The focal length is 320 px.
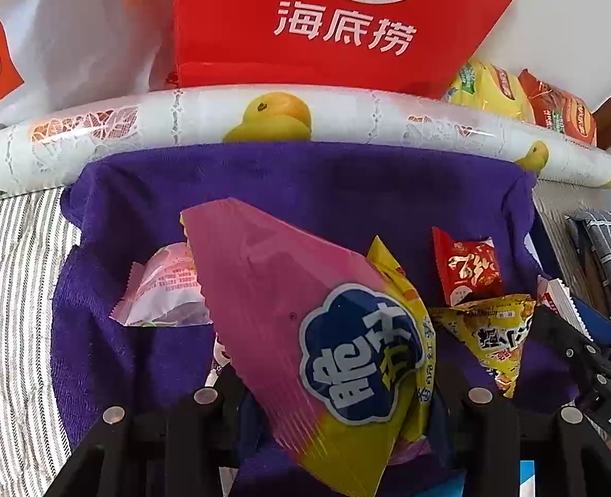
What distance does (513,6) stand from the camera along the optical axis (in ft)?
0.757

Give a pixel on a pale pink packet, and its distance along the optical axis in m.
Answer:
[165, 289], 0.142 m

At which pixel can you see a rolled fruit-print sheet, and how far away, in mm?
(269, 124), 177 mm

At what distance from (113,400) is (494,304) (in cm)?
20.7

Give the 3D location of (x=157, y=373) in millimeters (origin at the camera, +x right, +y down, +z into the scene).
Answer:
(-80, 65, 148)

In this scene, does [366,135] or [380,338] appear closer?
[380,338]

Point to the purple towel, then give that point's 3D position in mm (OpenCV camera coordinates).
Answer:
[295,187], at (-7, -39, 207)

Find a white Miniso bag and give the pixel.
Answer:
[8,46]

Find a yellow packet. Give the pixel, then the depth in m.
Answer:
(491, 337), 0.162 m

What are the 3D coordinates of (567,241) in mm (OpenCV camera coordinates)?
(294, -9, 274)

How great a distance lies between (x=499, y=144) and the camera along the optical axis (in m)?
0.225

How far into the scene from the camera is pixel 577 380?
0.115 metres

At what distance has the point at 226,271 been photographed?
8.2 centimetres

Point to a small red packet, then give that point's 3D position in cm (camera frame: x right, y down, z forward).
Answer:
(465, 268), at (10.5, 1.3, 19.3)

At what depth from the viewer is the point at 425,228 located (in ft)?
0.727

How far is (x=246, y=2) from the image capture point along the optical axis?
0.151m

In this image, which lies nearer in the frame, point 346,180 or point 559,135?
point 346,180

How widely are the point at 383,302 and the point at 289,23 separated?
0.186 m

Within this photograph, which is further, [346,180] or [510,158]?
[510,158]

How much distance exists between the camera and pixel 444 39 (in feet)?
0.601

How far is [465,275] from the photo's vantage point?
191mm

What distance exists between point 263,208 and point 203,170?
0.151ft

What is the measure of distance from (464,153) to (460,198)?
37 millimetres
